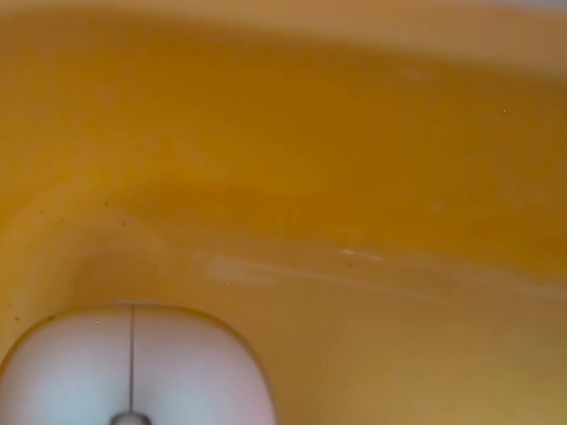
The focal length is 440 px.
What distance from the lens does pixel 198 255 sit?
0.342 feet

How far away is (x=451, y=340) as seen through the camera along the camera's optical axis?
0.117 m

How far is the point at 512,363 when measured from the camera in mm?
120

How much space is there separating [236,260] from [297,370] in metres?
0.029

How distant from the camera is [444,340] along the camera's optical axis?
117mm

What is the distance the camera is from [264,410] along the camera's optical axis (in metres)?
0.080

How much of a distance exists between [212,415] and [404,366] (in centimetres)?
5.6

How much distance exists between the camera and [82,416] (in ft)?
0.221

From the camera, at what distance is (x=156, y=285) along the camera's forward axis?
0.333 ft

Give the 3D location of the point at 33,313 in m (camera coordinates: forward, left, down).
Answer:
(0.092, 0.059, 0.022)

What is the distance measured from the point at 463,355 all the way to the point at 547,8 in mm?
75

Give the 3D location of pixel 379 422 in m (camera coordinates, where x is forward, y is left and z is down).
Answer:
(0.113, -0.022, 0.047)

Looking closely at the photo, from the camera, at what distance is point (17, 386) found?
6.6 centimetres

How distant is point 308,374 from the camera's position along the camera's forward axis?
0.110 meters

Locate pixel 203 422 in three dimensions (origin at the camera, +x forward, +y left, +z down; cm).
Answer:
(7.4, 1.4, 3.4)
